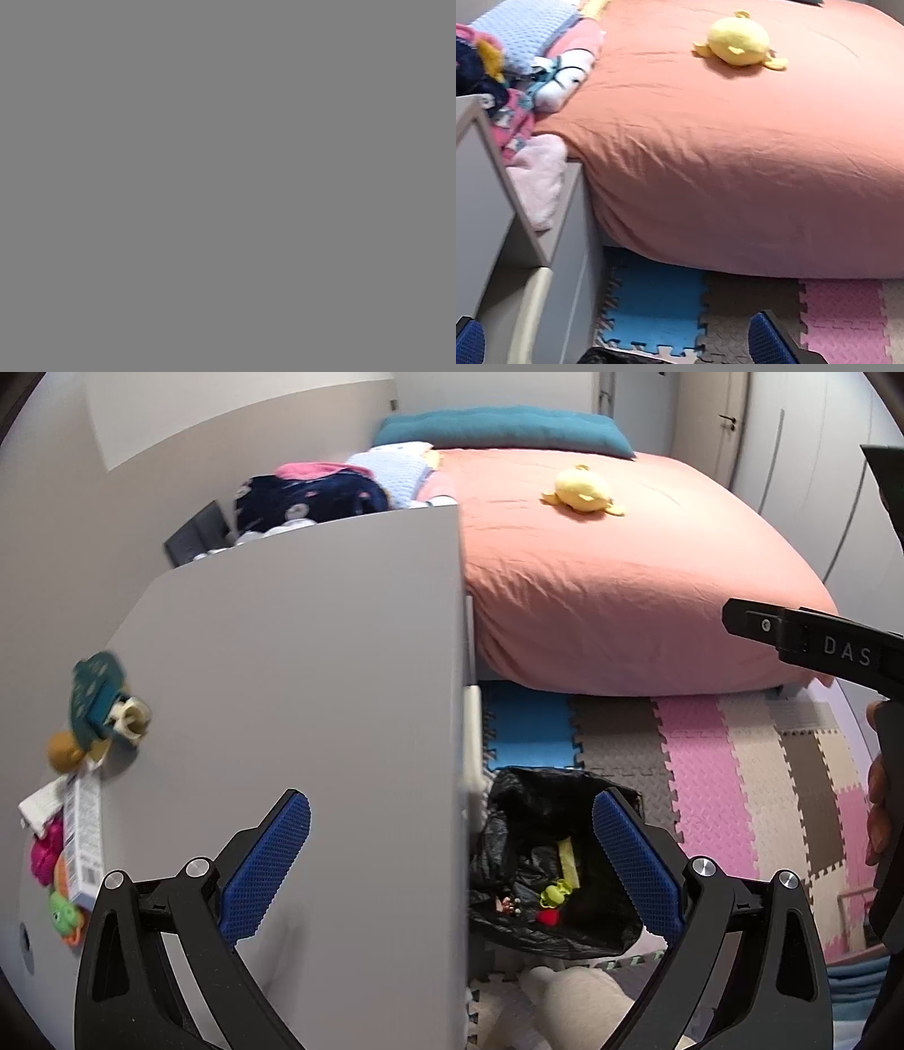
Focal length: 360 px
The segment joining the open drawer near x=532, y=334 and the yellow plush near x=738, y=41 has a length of 87 centimeters.
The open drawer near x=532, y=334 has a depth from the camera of 46 centimeters.
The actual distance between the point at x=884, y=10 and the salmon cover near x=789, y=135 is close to 291 centimeters.
